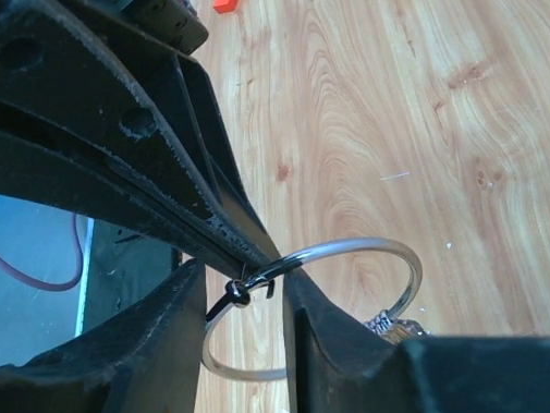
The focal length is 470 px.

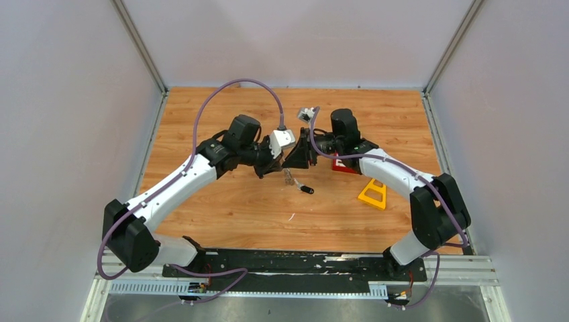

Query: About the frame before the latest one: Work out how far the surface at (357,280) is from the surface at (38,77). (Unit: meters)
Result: 0.292 meters.
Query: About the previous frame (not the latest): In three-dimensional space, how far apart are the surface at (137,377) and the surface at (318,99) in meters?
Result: 0.398 meters.
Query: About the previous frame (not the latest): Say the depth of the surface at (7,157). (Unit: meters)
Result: 0.098 meters.
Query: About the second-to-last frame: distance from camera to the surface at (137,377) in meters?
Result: 0.066 meters.
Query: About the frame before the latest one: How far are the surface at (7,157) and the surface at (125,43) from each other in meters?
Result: 0.043 meters.
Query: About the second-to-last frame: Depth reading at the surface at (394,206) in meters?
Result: 0.356 meters.
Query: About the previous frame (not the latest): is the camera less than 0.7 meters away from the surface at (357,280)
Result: Yep.
